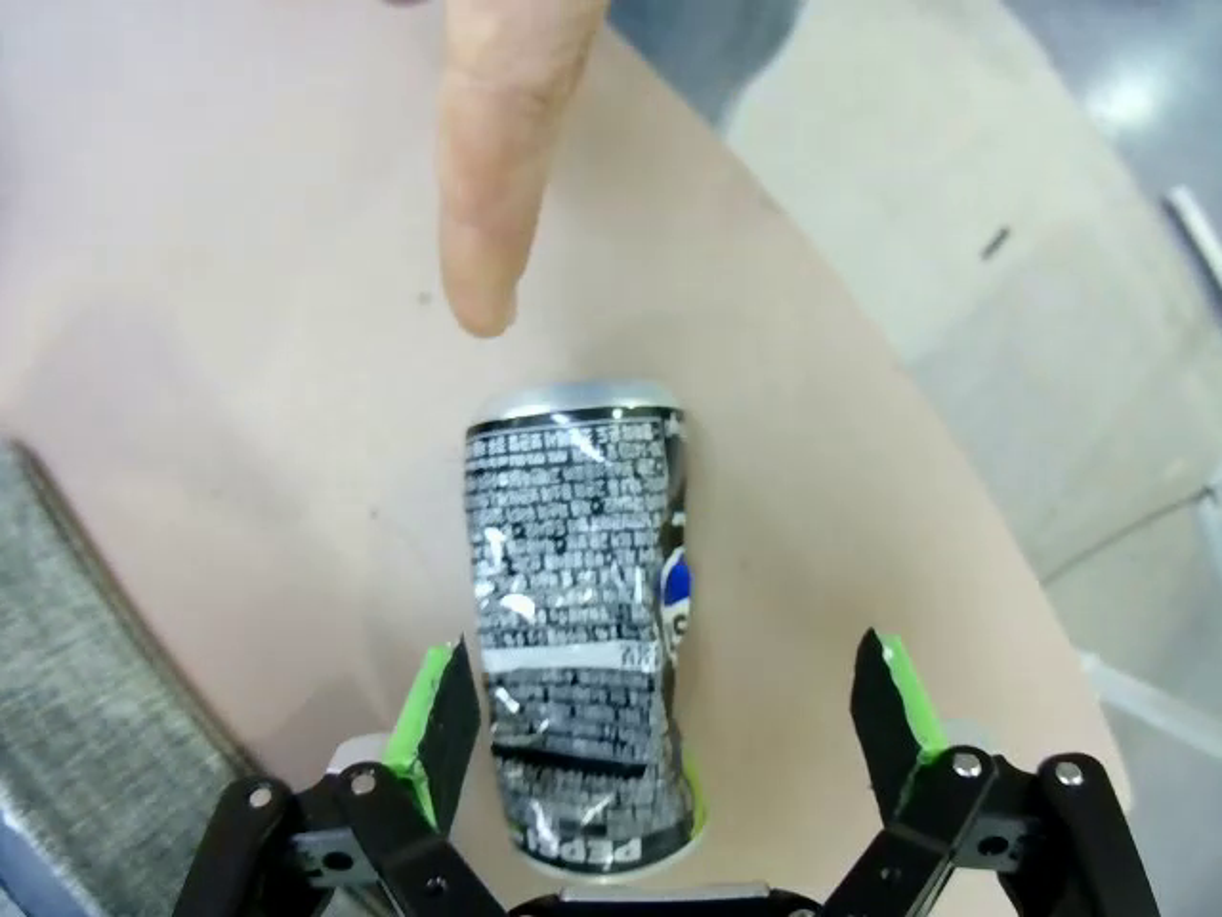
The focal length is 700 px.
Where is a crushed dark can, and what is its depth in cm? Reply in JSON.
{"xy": [573, 612], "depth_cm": 13.8}
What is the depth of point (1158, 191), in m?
1.035
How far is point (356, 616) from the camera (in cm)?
18.8
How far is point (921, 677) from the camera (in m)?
0.188
